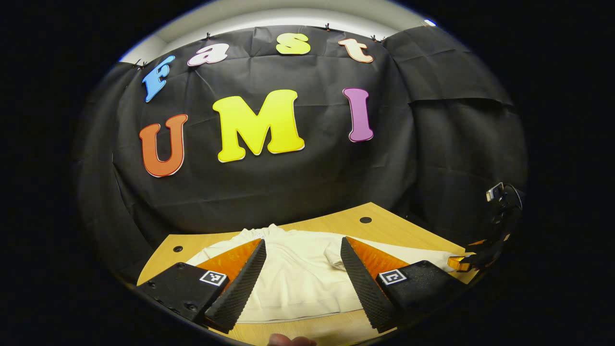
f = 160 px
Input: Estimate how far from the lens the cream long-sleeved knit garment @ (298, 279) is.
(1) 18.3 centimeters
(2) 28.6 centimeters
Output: 2
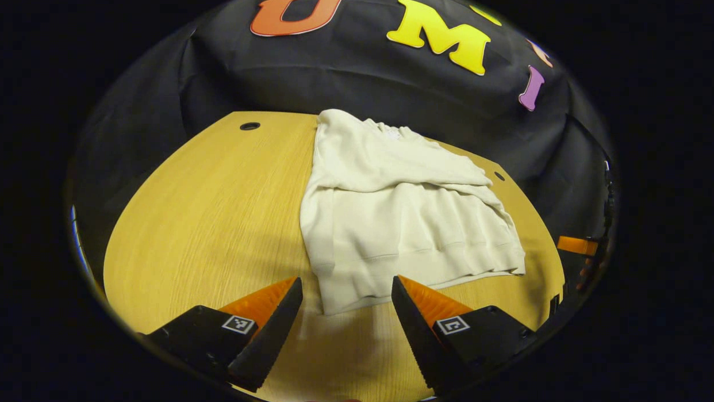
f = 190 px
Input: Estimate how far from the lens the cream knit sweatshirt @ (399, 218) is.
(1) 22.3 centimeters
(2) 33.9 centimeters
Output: 1
